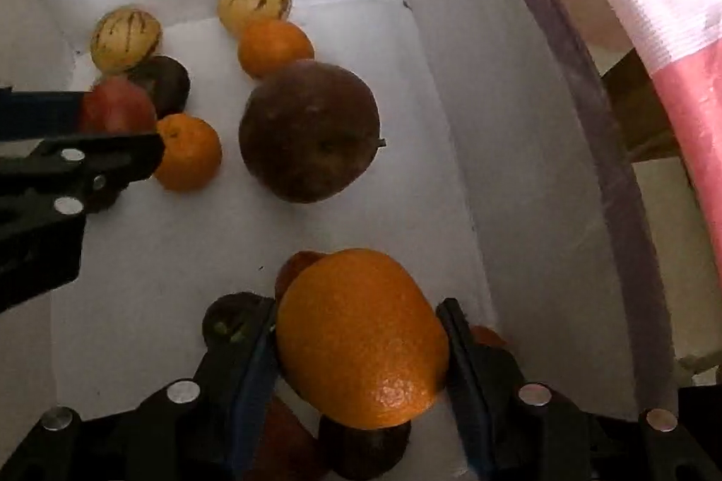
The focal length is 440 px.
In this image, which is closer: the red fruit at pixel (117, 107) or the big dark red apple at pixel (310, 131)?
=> red fruit
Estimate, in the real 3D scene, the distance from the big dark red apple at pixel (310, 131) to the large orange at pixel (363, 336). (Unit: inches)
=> 3.9
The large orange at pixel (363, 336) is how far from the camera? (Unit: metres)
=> 0.089
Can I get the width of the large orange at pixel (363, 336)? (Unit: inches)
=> 1.5
